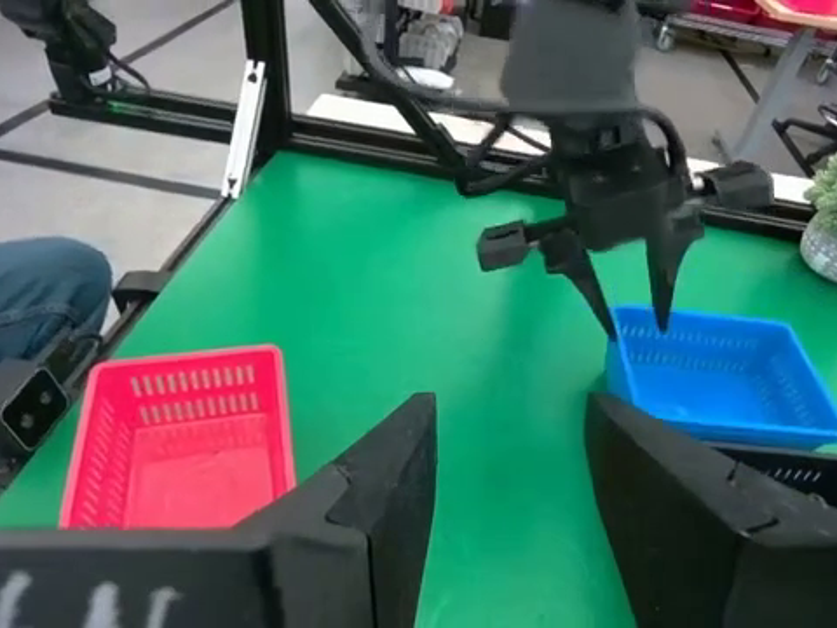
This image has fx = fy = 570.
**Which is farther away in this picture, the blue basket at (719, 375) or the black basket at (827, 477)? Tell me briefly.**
It would be the blue basket.

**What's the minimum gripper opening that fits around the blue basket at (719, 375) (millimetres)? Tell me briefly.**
I'd estimate 154 millimeters.

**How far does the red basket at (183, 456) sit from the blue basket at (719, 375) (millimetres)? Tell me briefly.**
Just about 419 millimeters.

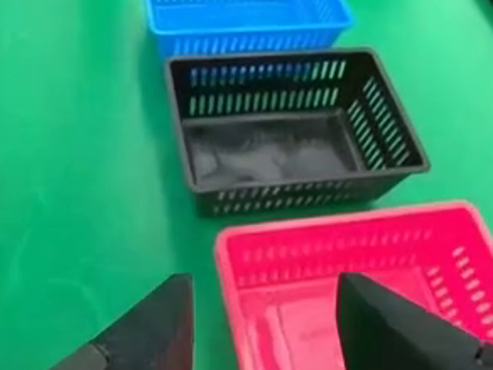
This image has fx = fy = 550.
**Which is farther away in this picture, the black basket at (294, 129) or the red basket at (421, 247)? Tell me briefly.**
It would be the black basket.

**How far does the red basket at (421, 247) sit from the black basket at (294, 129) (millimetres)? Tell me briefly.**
Just about 130 millimeters.

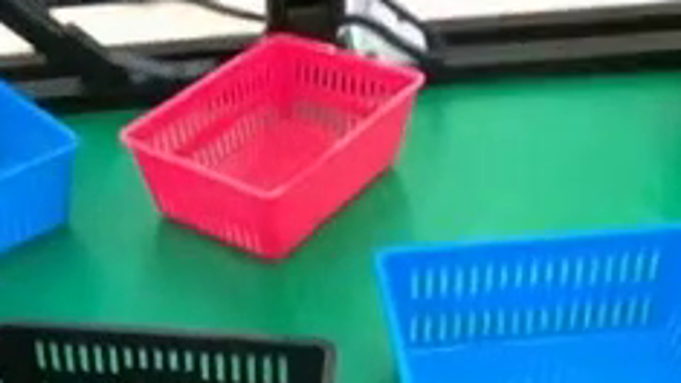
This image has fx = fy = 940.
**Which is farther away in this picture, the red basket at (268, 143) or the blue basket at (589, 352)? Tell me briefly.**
It would be the red basket.

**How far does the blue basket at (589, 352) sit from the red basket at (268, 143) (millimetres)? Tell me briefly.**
Just about 250 millimeters.

